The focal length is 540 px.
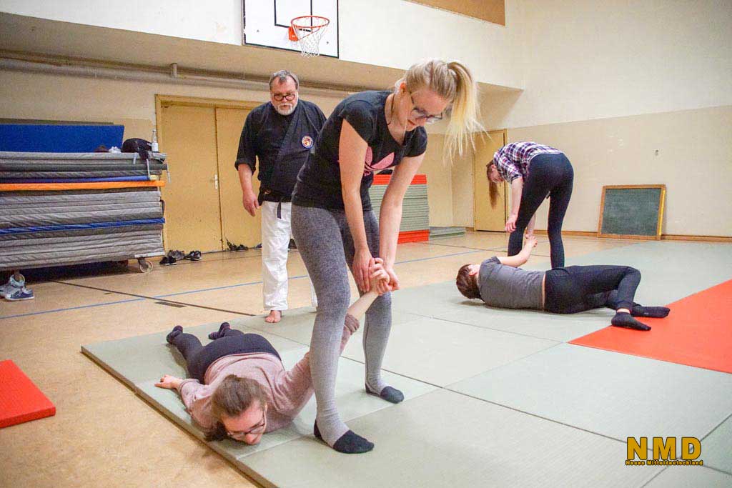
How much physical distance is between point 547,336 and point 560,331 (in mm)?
140

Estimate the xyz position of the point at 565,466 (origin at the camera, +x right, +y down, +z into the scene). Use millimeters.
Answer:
(577, 645, 1556)

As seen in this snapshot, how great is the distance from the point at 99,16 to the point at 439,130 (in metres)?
6.71

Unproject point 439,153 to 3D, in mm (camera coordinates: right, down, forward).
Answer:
(1431, -1742, 10375)

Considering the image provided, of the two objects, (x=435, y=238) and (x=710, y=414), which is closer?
(x=710, y=414)

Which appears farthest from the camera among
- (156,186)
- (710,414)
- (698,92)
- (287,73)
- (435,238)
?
(435,238)

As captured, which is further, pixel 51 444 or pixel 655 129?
pixel 655 129

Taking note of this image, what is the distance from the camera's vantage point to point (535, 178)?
12.4 feet

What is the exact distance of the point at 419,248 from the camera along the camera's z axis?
25.2 feet

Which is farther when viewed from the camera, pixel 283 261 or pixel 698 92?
pixel 698 92

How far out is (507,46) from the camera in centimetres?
899

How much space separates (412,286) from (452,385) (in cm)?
240

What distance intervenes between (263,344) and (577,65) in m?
8.07

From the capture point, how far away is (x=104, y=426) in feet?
6.55

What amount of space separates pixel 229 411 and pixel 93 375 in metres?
1.29

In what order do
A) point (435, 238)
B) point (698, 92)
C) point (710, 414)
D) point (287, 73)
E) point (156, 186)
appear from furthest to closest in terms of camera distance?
point (435, 238), point (698, 92), point (156, 186), point (287, 73), point (710, 414)

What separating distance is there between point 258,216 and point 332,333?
267 inches

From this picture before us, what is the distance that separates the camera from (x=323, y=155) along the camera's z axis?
182 centimetres

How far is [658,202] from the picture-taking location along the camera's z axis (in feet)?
25.5

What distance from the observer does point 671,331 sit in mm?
2854

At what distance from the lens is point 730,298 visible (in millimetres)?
3574

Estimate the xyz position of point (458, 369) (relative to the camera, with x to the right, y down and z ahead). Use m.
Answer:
(0.42, 0.57, 2.42)

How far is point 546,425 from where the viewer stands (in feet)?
5.98
